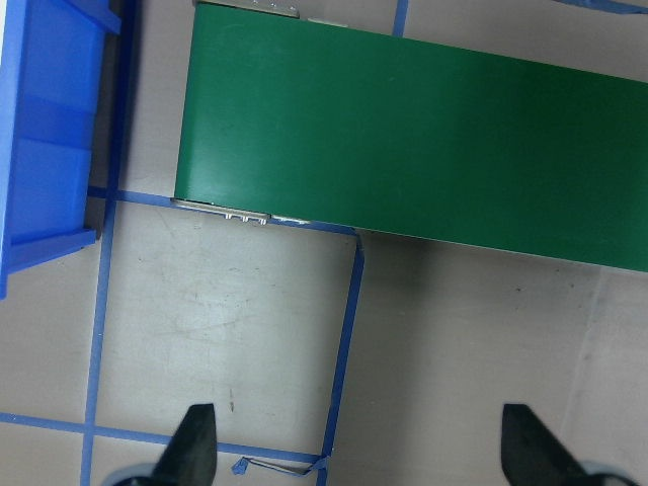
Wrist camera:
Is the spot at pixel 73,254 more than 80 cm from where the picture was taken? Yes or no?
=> No.
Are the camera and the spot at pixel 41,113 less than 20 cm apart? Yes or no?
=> No.
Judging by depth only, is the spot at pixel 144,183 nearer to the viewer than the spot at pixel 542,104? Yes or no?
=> No.
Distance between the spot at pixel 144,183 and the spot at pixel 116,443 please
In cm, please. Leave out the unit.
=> 26.6
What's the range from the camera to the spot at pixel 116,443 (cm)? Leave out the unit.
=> 47.7
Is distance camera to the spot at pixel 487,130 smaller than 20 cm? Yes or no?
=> No.
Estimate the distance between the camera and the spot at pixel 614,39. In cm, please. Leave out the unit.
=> 43.4
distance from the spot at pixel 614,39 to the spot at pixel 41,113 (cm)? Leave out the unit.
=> 49.2
